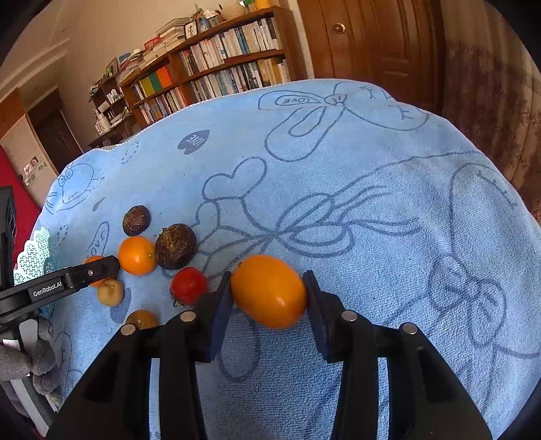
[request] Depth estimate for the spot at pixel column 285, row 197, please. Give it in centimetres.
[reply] Roughly 18.7 centimetres.
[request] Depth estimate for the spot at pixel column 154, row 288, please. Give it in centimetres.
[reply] Roughly 15.7 centimetres.
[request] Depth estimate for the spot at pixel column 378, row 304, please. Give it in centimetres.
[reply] Roughly 10.9 centimetres.
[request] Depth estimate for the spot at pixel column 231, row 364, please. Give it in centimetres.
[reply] Roughly 10.6 centimetres.
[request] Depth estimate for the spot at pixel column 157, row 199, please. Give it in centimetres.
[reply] Roughly 23.9 centimetres.
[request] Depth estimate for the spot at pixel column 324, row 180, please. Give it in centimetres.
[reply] Roughly 18.9 centimetres.
